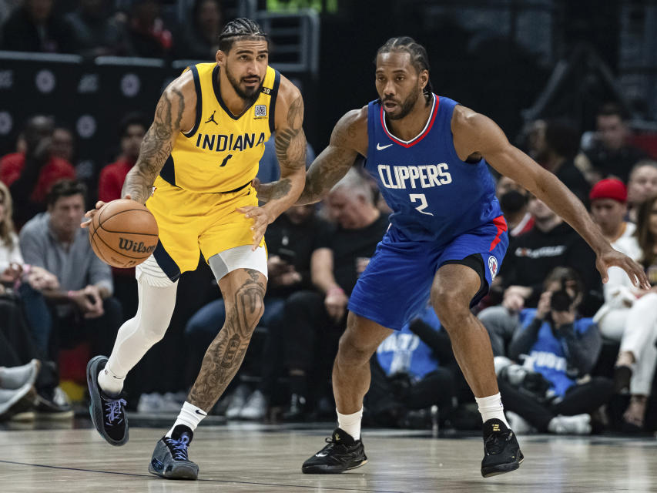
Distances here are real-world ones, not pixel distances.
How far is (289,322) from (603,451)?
4694mm

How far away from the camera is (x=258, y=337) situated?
733 inches

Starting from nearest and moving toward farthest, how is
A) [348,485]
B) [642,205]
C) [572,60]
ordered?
[348,485], [642,205], [572,60]

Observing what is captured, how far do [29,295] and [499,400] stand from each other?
7.35 m

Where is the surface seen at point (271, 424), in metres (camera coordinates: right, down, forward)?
(-0.40, 1.26, 16.83)

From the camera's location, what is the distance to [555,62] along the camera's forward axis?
3061 cm

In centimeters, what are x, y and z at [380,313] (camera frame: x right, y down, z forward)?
(24, 30, 1081)

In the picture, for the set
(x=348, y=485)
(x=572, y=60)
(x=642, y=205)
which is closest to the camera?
(x=348, y=485)

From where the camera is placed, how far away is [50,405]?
17030 millimetres

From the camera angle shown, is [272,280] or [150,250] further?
[272,280]

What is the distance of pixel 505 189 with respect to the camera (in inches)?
716

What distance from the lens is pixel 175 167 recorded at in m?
10.9

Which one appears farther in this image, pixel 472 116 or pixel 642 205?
pixel 642 205

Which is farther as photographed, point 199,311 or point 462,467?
point 199,311

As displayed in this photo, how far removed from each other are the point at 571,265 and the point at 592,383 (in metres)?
1.72

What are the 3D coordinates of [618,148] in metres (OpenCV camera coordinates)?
(2.66, -0.90, 21.91)

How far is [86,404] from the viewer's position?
1851 centimetres

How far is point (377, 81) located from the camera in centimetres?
1063

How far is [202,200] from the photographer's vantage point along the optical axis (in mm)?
10984

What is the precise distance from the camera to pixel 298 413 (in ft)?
57.3

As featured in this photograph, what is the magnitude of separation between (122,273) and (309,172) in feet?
26.4

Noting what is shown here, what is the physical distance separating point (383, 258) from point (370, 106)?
0.71m

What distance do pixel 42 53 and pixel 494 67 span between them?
8.88 metres
